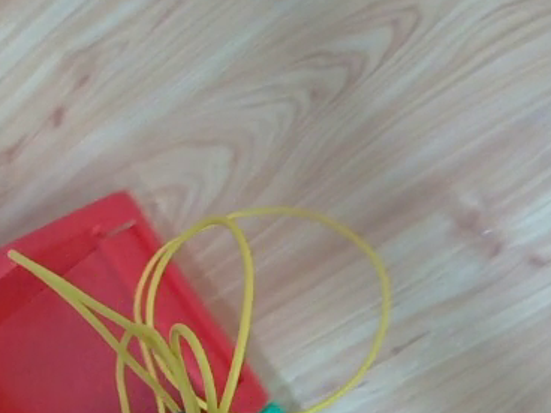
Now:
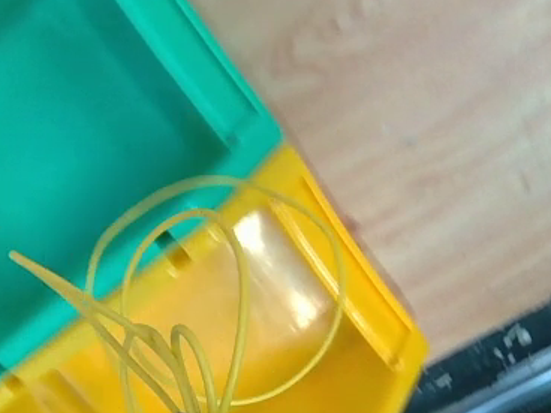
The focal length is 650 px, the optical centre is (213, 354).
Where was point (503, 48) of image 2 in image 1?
out of view
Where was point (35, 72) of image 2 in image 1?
out of view
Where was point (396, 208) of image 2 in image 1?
out of view
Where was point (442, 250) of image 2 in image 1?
out of view
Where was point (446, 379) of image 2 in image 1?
out of view
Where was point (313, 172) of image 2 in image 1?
out of view
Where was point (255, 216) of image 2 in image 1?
out of view
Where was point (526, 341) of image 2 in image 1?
out of view
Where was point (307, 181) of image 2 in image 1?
out of view
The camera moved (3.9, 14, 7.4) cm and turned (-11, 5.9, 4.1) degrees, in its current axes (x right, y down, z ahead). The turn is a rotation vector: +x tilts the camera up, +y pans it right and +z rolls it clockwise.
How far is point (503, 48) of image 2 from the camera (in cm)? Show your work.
Match in image 1: out of view, so can't triangulate
Estimated depth ≈ 28.1 cm
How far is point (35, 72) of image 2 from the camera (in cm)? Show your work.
Match in image 1: out of view, so can't triangulate
Estimated depth ≈ 29.0 cm
